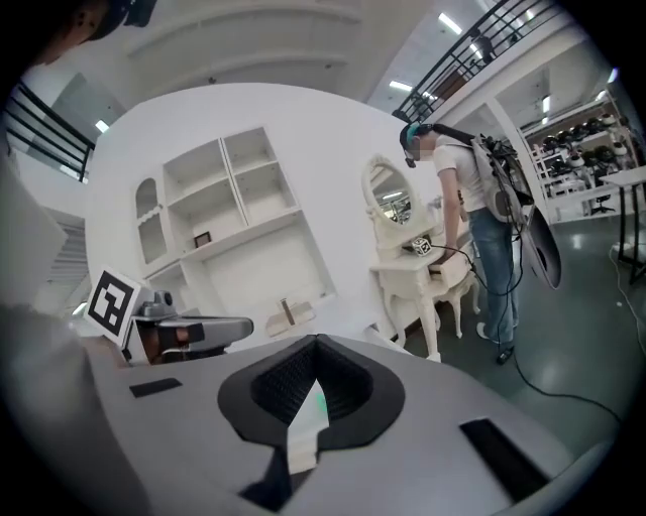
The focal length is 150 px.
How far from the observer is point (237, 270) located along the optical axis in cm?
85.1

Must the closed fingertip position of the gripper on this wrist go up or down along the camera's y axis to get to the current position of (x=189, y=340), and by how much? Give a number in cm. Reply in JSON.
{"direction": "down", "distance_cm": 2.9}

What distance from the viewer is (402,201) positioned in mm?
1200

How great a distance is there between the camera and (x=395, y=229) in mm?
1102

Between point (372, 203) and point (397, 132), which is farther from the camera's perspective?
point (397, 132)

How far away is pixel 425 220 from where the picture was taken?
1188 mm

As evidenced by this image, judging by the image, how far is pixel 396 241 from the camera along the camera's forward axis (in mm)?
1021

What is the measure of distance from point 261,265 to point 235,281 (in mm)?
191

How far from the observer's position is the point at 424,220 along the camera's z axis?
118.5 centimetres

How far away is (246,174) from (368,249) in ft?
3.00

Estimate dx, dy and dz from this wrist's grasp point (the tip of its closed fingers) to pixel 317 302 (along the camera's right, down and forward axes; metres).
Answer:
(-0.016, 0.164, 0.633)

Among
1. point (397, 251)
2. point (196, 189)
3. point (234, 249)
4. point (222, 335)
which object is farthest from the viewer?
point (397, 251)

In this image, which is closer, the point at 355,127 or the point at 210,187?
the point at 210,187

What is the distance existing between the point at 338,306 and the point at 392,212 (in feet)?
3.08

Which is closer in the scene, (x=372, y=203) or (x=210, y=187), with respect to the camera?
(x=210, y=187)

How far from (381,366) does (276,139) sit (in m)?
1.31

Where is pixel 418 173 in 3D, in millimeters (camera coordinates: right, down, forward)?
(941, -839, 1227)

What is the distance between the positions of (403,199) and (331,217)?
72.5 centimetres

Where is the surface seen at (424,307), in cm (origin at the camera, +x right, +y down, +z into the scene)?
(54.7, 26.0, 70.4)

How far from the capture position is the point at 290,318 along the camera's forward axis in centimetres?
43.6

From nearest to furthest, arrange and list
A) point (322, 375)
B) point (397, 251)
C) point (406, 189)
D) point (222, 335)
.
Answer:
point (322, 375) < point (222, 335) < point (397, 251) < point (406, 189)

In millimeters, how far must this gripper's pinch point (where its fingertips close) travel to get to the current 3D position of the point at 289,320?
366

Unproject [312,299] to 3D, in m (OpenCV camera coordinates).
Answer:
(-0.056, 0.231, 0.848)

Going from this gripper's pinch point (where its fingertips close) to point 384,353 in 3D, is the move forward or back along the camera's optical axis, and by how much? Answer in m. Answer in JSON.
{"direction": "back", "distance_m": 0.030}

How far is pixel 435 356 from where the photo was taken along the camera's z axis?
0.72 meters

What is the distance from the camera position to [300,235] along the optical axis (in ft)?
3.12

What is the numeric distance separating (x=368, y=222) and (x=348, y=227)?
176 mm
